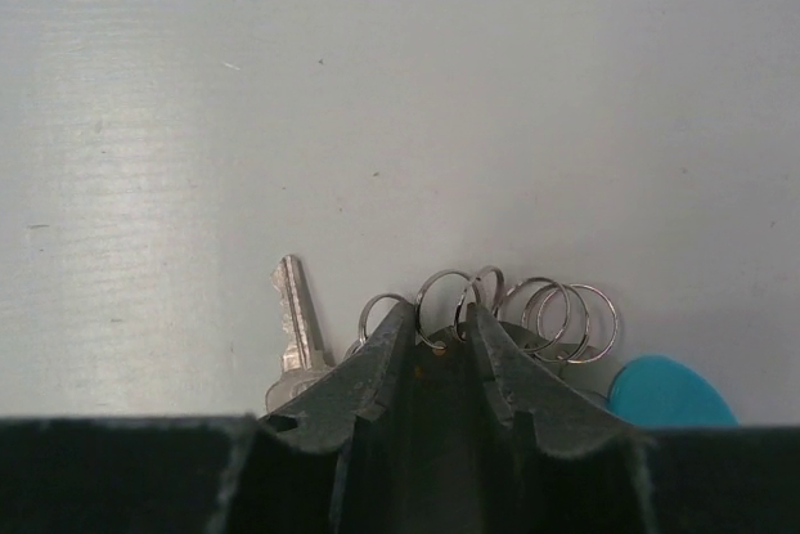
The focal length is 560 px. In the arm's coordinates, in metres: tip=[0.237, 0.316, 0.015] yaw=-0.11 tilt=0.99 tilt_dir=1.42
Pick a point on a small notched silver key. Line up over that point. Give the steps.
Small notched silver key: pixel (306, 367)
Going straight down, the gripper lands at: (436, 314)
Error right in the picture ≈ -0.037 m
Error up in the picture ≈ -0.014 m
Picture right, in the arm's axes = (cos(yaw), sin(yaw)) = (cos(-0.11), sin(-0.11)) = (0.994, -0.110)
Picture up, in the arm's axes = (-sin(yaw), cos(yaw)) = (0.110, 0.994)
Move = error right * picture right + error up * picture up = -0.037 * (0.994, -0.110) + (-0.014) * (0.110, 0.994) = (-0.038, -0.010) m
Goal = tip + move = (0.237, 0.316) + (-0.038, -0.010) = (0.199, 0.306) m
Distance to move = sqrt((-0.038)^2 + (-0.010)^2) = 0.039 m
Lined up already (within 0.02 m)? 0.039 >= 0.02, so no
